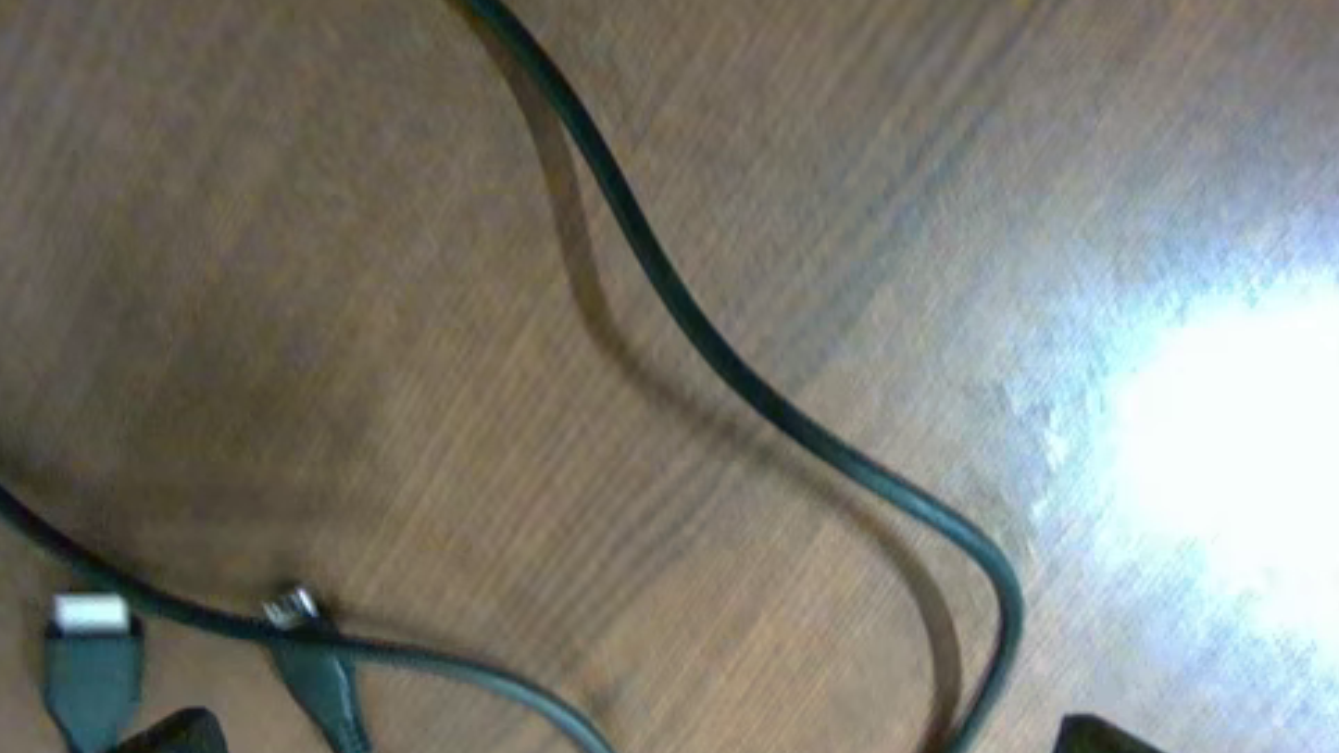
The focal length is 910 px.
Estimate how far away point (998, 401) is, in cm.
21.7
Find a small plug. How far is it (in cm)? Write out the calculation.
Location: (90, 634)
Edge pixels: (45, 680), (140, 680)
Size in pixels = 140 − 45 = 95 px
Actual size ≈ 2.2 cm
Distance = focal length × actual size ÷ size in pixels = 910 × 2.2 ÷ 95 = 21.1 cm
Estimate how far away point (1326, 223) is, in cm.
21.0
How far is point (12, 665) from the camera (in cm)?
22.9
